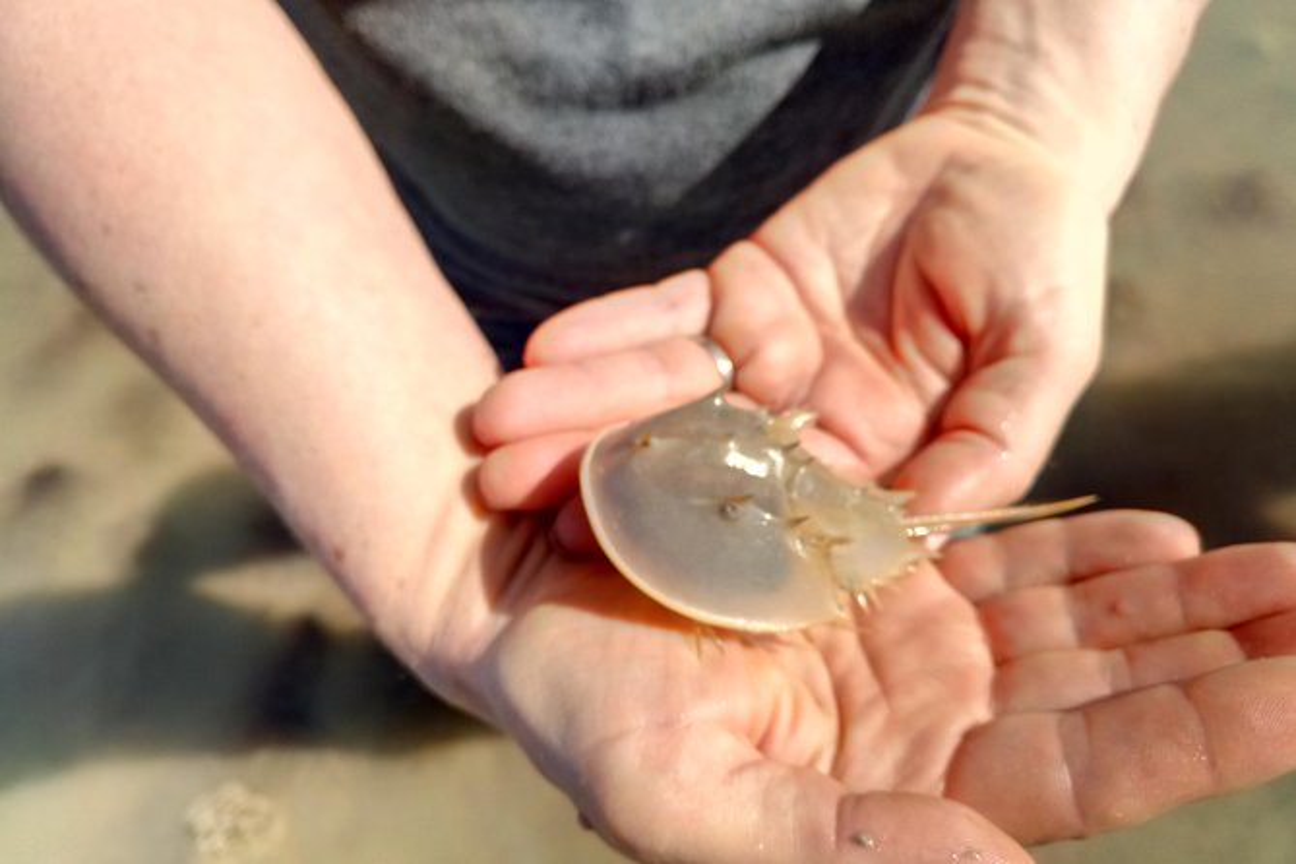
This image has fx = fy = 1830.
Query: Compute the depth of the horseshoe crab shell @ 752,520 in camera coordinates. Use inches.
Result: 17.2 inches
